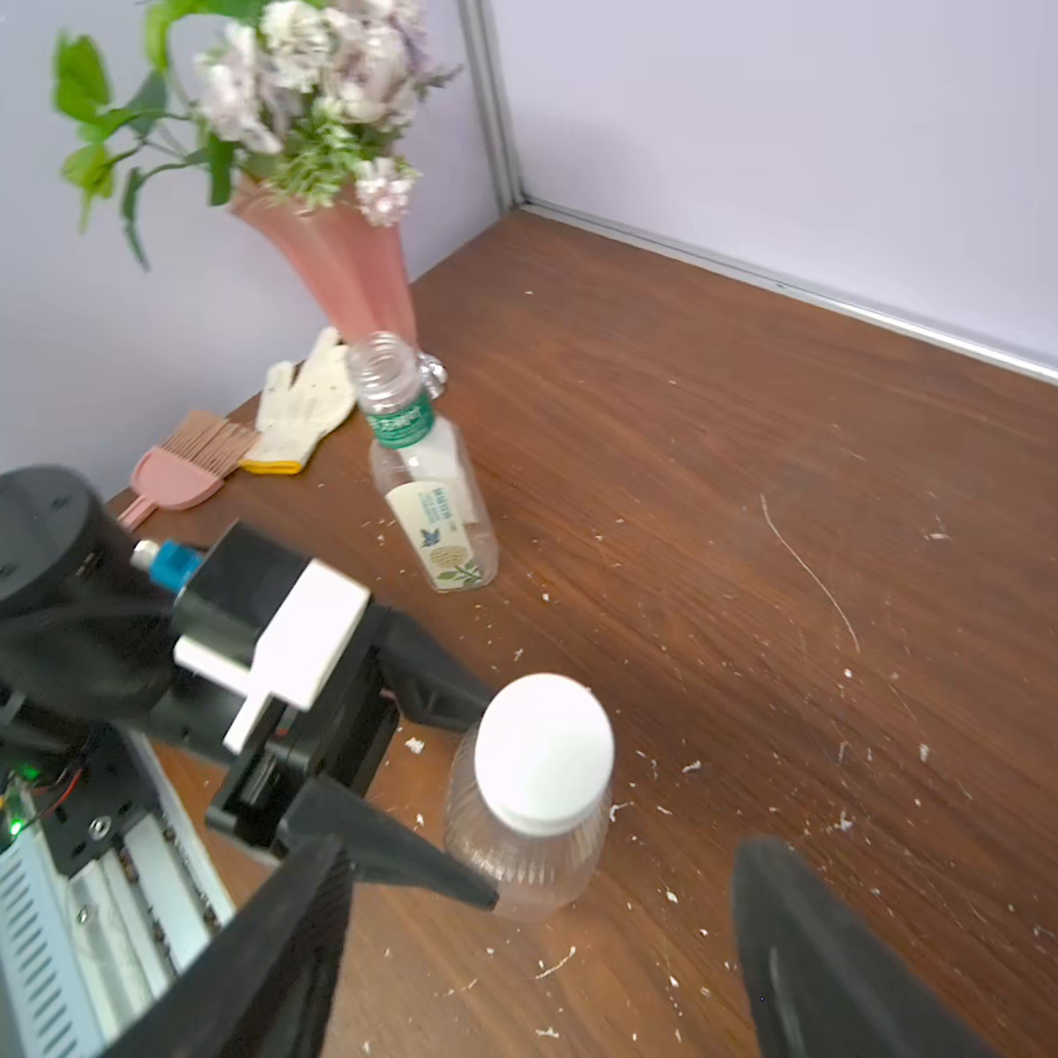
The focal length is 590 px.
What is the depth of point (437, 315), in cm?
72.8
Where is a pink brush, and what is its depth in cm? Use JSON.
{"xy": [182, 468], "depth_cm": 62.2}
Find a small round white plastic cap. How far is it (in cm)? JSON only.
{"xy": [547, 736], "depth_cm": 15.9}
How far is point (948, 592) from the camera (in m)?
0.417
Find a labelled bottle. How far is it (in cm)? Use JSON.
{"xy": [417, 453], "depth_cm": 38.3}
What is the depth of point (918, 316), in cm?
55.5
